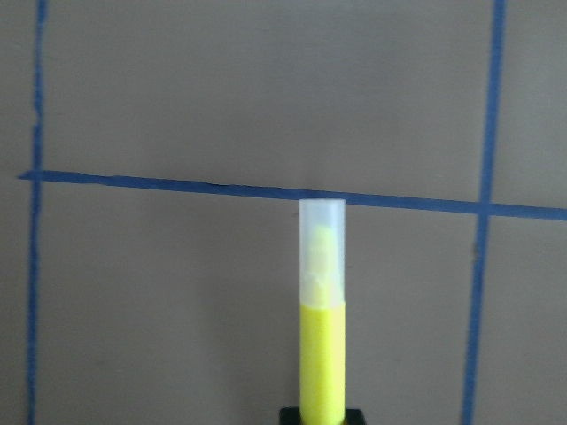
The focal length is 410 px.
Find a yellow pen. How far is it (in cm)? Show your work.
Location: (330, 301)
Edges: (300, 312), (344, 312)
Apparent size = 344 − 300 = 44 px
True size ≈ 1.7 cm
Depth = focal length × true size ÷ apparent size = 410 × 1.7 ÷ 44 = 15.8 cm
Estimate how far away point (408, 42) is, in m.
0.345
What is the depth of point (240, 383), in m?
0.368
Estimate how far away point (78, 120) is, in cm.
37.2
